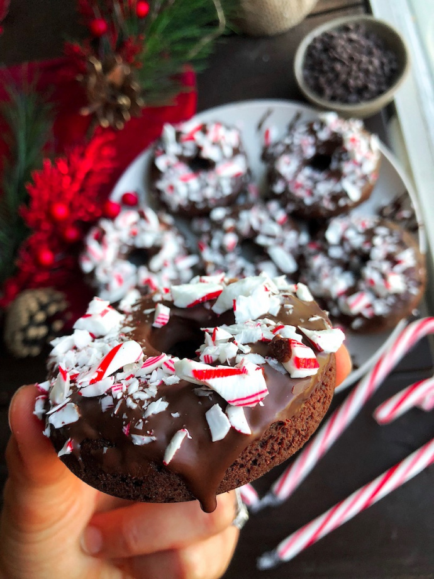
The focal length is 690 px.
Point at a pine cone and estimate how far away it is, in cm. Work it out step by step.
Pixel: (111, 91)
Endpoints: (102, 60), (121, 128)
Size in the image = sqrt((121 - 102)^2 + (128 - 60)^2) = 71 px
Real size ≈ 4.7 cm
Distance from the camera = focal length * real size / size in the image = 690 * 4.7 / 71 = 45.7 cm
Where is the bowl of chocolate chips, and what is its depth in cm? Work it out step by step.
Pixel: (351, 65)
Endpoints: (295, 75), (408, 55)
Size in the image = sqrt((408 - 295)^2 + (75 - 55)^2) = 115 px
Real size ≈ 8.0 cm
Distance from the camera = focal length * real size / size in the image = 690 * 8.0 / 115 = 48.0 cm
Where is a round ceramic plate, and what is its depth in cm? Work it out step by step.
Pixel: (252, 142)
Endpoints: (204, 112), (403, 321)
Size in the image = sqrt((403 - 204)^2 + (321 - 112)^2) = 289 px
Real size ≈ 20.4 cm
Distance from the camera = focal length * real size / size in the image = 690 * 20.4 / 289 = 48.7 cm
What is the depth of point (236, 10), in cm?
49.9
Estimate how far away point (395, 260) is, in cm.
44.4
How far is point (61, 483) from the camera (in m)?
0.365
